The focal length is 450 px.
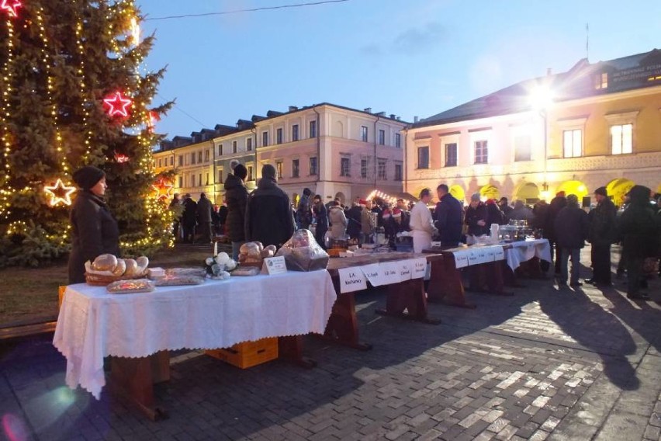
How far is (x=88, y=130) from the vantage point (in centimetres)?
888

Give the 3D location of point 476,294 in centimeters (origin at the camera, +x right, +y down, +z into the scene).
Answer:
(259, 131, 789)

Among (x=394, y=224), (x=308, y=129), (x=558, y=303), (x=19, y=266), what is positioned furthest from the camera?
(x=308, y=129)

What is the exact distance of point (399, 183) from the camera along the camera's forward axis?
47062 mm

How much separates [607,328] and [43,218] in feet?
32.2

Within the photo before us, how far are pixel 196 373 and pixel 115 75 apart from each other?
764 cm

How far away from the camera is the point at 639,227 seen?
7270mm

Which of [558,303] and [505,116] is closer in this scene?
[558,303]

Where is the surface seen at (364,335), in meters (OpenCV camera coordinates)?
(0.41, 1.40, 5.42)

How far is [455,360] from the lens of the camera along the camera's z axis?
449 centimetres

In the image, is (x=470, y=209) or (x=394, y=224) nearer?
(x=470, y=209)

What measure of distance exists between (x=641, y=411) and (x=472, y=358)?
149cm

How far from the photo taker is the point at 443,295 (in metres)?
7.16

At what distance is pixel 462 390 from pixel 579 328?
280 centimetres

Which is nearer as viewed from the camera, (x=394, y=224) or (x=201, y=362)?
(x=201, y=362)

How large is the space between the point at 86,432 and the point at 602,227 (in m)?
8.71

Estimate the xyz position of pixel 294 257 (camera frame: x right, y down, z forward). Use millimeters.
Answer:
(-340, 347, 4195)

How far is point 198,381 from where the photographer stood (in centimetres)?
401

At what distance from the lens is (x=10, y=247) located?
886 centimetres

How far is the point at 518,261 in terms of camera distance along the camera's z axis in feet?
27.6

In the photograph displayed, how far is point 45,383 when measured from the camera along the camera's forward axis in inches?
155

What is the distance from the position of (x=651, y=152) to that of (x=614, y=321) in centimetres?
2295

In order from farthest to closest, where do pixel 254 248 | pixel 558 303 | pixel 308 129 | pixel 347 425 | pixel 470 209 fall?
pixel 308 129, pixel 470 209, pixel 558 303, pixel 254 248, pixel 347 425
